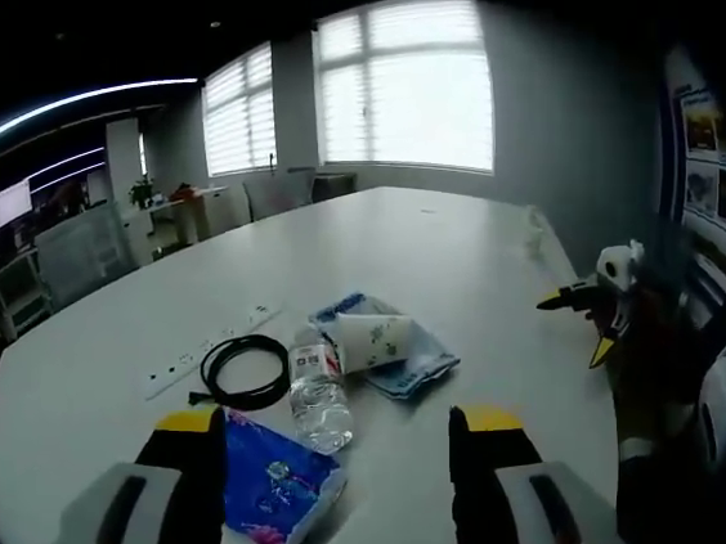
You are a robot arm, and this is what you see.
Can you tell if the spot at pixel <202, 91> is more than 2 m away from the camera?
Answer:
Yes
Can you tell if the spot at pixel <238, 169> is more than 1.7 m away from the camera?
Answer:
Yes
Can you tell if the spot at pixel <380, 91> is more than 4 m away from the camera?
Answer:
No
Can you tell if the spot at pixel <162, 162> is more than 10 m away from the camera?
Answer:
No
Can you tell if the spot at pixel <138, 233> is more than 4.4 m away from the camera?
Answer:
No
Any idea how far the spot at pixel <124, 196> is from the spot at pixel <138, 233>, in meters?
Answer:
2.75 m
